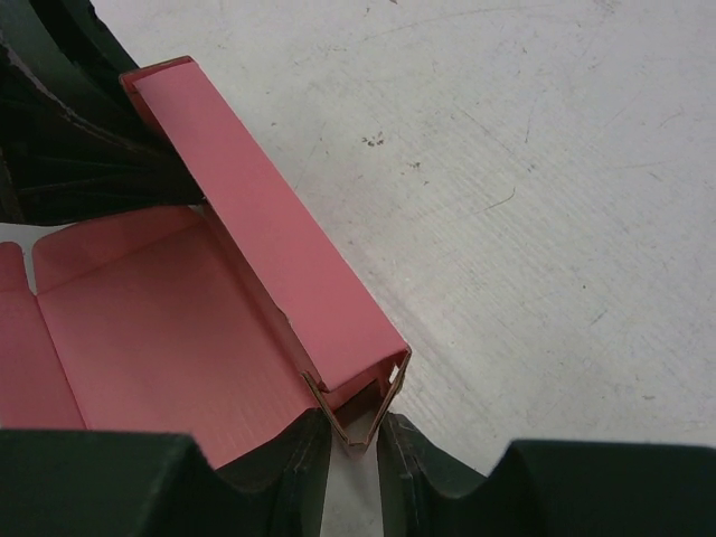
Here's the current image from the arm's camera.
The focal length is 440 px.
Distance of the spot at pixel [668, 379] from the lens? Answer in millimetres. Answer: Approx. 171 millimeters.
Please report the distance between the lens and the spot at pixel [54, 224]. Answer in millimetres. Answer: Approx. 175 millimeters.
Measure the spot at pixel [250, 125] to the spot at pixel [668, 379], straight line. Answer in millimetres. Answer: Approx. 228 millimeters.
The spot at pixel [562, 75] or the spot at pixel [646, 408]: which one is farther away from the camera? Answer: The spot at pixel [562, 75].
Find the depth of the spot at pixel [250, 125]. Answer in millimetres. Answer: Approx. 240 millimeters.
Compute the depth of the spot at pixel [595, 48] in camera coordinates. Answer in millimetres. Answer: Approx. 244 millimeters.
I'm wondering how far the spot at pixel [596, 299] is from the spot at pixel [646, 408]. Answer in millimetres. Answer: Approx. 46 millimeters.
